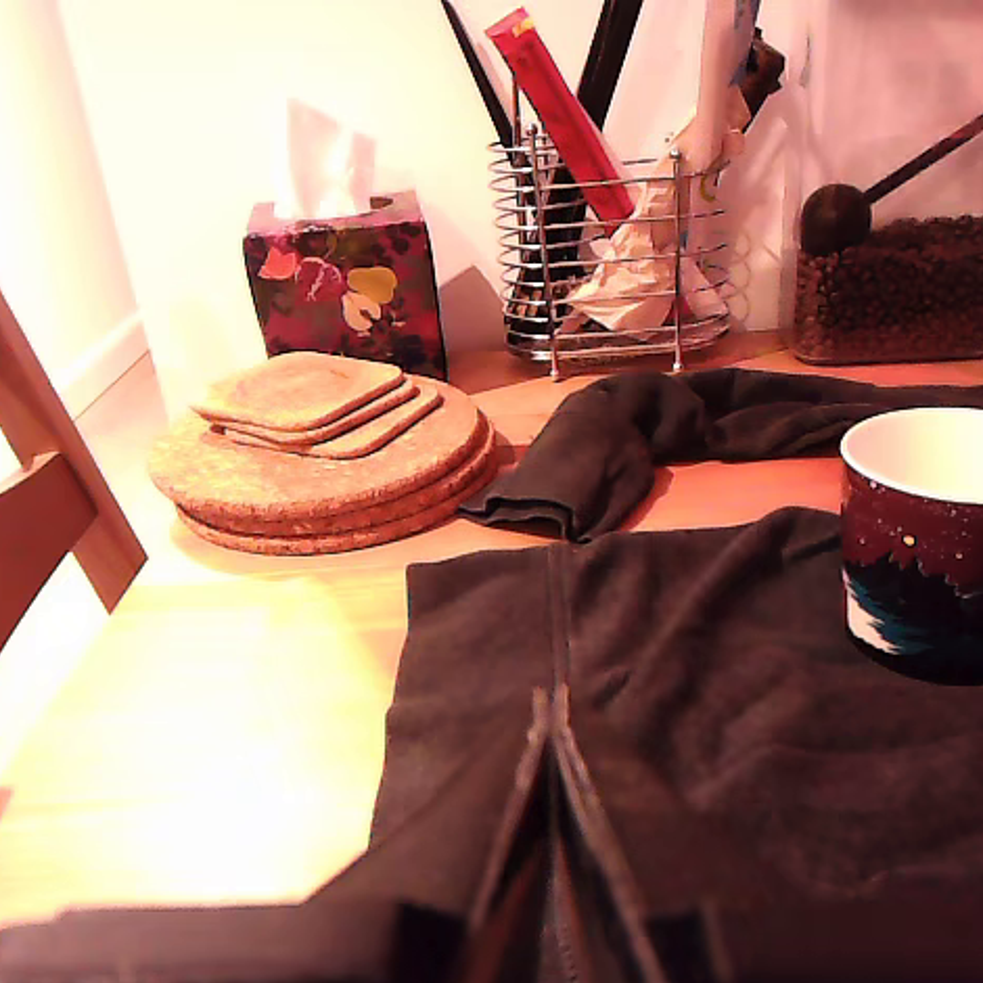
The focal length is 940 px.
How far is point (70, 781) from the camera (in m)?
0.340
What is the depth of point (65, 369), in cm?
235.2
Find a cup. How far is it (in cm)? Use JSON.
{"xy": [975, 590], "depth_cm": 32.4}
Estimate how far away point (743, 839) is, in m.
0.281
